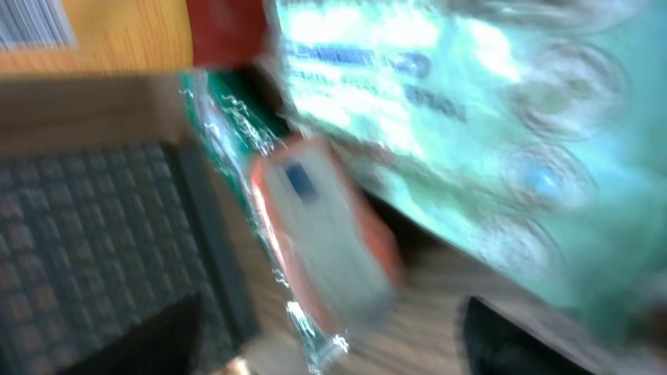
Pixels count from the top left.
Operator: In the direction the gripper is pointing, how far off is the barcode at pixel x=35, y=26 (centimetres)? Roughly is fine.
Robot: Counting only the direction the gripper points, the barcode at pixel x=35, y=26 is ahead of the jaw tips by 5 centimetres.
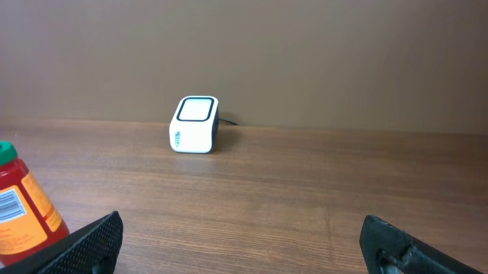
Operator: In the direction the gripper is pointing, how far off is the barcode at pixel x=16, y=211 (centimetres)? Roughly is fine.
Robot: Counting only the direction the gripper points, the barcode at pixel x=16, y=211 is ahead of the jaw tips by 11 centimetres.
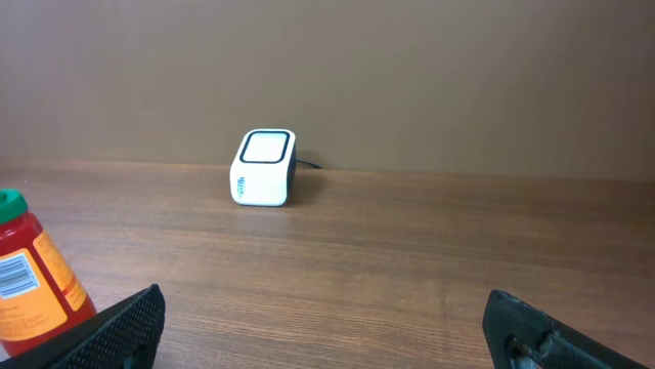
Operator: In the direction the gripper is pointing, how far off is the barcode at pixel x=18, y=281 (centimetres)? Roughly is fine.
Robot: Counting only the direction the gripper points, the barcode at pixel x=18, y=281 is ahead of the jaw tips by 11 centimetres.
